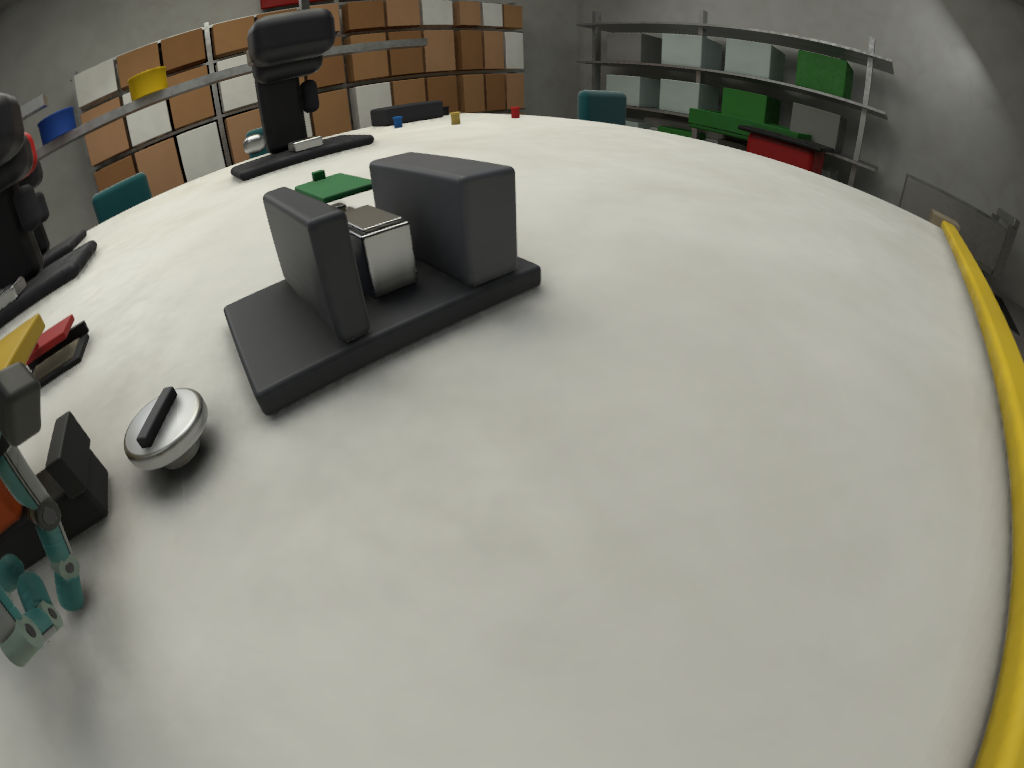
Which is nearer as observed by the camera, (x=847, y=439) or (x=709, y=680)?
(x=709, y=680)

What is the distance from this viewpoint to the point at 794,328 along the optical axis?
32.9cm

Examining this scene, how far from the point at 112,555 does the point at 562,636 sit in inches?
10.53

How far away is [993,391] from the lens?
0.812ft

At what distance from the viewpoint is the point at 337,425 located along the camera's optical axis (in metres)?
0.254

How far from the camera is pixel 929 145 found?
2682mm

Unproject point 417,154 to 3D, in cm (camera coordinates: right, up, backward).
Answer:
(-9.4, 22.9, -37.6)

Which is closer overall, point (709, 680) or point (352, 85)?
point (709, 680)

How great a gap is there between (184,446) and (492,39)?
585.6cm

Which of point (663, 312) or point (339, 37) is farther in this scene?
point (339, 37)

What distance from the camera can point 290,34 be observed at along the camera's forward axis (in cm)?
94.0

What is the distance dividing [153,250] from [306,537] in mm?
874

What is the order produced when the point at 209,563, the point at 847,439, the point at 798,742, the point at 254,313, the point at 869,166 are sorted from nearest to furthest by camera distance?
the point at 798,742, the point at 209,563, the point at 847,439, the point at 254,313, the point at 869,166

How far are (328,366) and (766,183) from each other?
3.420 feet

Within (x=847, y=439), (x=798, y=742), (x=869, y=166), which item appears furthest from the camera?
(x=869, y=166)

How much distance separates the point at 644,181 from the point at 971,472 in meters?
0.716

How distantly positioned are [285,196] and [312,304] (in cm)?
9.5

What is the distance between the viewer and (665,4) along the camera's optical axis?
4222 mm

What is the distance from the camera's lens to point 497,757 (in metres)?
0.116

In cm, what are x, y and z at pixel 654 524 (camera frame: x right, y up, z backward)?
(7.0, -6.9, -19.5)

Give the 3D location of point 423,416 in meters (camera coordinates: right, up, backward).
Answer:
(-0.054, -0.020, -0.258)

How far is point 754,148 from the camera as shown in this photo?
320.7 cm

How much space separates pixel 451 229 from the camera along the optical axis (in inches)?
12.43
